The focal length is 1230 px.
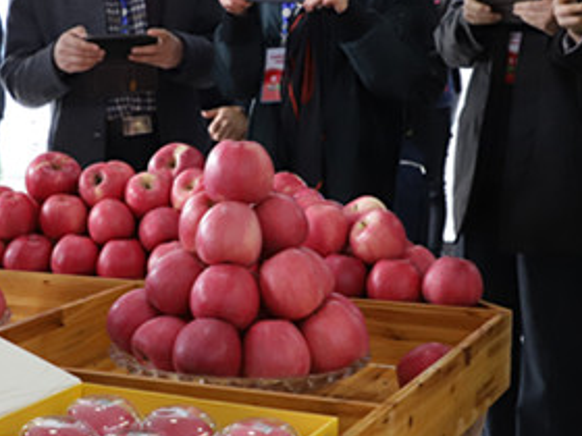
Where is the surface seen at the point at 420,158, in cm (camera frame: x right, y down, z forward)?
(60, -28, 599)

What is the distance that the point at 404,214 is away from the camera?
548 centimetres

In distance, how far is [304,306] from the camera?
5.72ft

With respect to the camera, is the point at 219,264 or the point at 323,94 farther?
the point at 323,94

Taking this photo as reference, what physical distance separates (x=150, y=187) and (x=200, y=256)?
61cm

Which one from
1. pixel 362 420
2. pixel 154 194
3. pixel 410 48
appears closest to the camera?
pixel 362 420

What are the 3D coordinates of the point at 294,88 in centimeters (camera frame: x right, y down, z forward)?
(1, -35, 335)

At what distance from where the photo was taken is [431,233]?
653 centimetres

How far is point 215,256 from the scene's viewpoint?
176cm

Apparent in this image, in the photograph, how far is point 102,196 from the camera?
7.94 feet

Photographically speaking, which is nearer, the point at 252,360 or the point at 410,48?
the point at 252,360

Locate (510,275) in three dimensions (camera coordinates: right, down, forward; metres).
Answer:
(0.55, 0.14, 3.25)

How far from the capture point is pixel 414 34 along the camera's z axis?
11.2 ft

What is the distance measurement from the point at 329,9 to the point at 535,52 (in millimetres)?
561

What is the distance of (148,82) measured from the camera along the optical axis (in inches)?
130

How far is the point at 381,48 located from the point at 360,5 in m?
0.16

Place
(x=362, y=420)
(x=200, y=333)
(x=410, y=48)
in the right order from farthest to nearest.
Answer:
(x=410, y=48) > (x=200, y=333) > (x=362, y=420)

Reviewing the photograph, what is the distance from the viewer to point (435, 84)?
11.2 ft

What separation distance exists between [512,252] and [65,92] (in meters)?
1.21

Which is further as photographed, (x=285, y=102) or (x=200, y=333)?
(x=285, y=102)

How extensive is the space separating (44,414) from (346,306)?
1.84ft

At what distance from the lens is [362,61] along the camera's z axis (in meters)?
3.22

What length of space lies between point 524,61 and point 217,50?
0.83 m
